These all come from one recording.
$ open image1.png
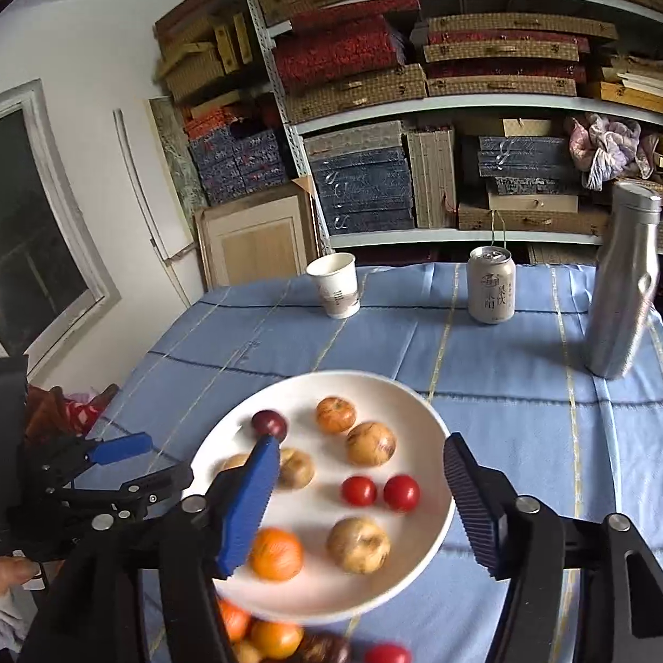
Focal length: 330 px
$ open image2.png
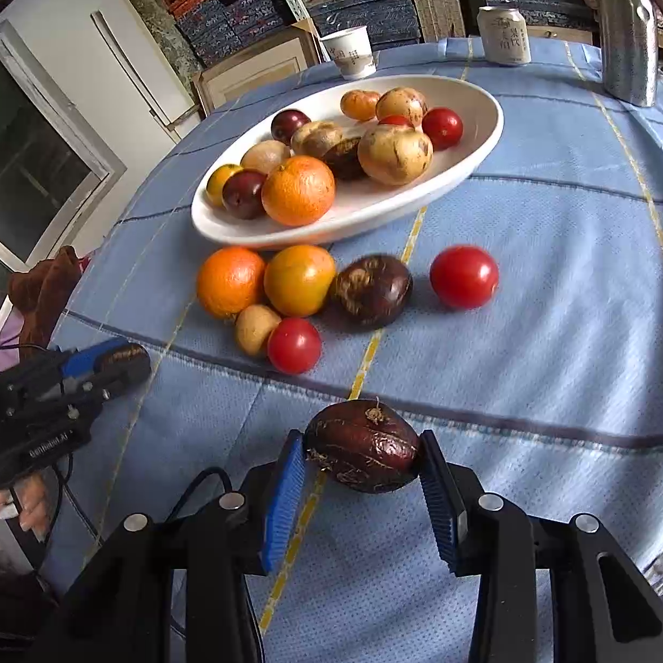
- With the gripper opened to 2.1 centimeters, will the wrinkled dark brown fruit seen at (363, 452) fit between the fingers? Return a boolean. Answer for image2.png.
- false
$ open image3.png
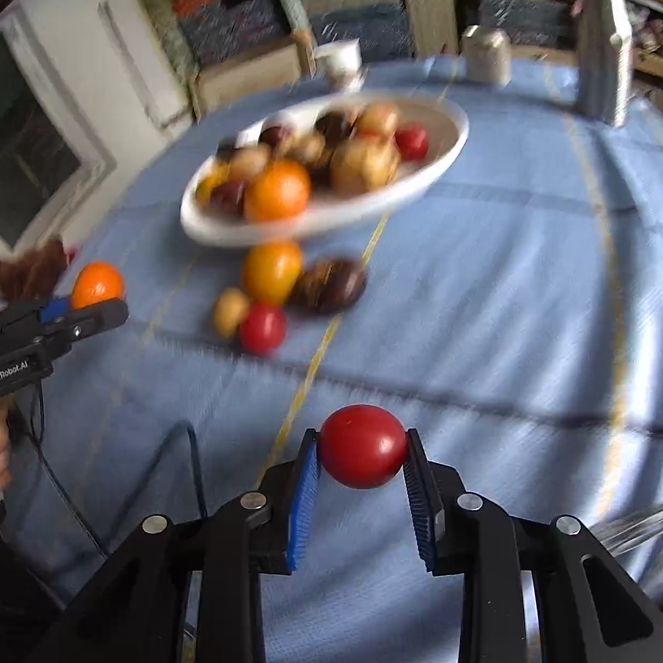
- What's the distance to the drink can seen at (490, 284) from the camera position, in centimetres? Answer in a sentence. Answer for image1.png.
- The drink can seen at (490, 284) lies at roughly 38.1 centimeters from the camera.
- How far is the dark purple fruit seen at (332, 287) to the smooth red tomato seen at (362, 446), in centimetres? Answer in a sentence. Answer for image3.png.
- Going straight from the dark purple fruit seen at (332, 287) to the smooth red tomato seen at (362, 446) covers 9.6 centimeters.
